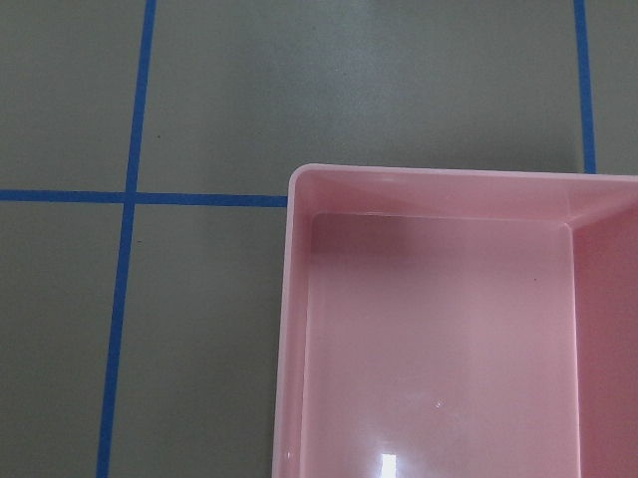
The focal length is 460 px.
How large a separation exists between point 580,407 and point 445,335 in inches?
4.79

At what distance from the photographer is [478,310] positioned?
38.7cm

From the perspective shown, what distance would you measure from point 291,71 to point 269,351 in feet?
0.829

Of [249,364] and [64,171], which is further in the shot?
[64,171]

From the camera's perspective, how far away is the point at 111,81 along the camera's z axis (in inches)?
16.82

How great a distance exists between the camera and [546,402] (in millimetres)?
375

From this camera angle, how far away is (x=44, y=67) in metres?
0.431

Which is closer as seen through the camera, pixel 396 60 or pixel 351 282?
pixel 351 282

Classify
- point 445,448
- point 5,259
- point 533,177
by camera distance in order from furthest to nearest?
point 5,259, point 445,448, point 533,177

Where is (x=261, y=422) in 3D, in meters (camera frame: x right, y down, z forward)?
(-0.048, 0.153, 0.380)

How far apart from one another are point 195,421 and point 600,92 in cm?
45.8

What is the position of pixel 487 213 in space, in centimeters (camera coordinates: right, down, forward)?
(14.1, -2.0, 38.8)

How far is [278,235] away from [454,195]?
0.495ft

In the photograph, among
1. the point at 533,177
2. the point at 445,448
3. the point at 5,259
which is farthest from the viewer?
the point at 5,259

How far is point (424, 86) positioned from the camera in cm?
42.1

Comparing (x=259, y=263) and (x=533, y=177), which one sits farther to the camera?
(x=259, y=263)

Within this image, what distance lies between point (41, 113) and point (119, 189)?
107 millimetres

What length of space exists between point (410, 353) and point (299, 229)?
145 mm

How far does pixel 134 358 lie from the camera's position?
1.280 ft

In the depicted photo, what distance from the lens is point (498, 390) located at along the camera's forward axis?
14.85 inches

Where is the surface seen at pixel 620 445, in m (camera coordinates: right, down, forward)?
(0.215, 0.149, 0.327)

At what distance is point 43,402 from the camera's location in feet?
1.268

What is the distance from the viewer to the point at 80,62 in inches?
16.96
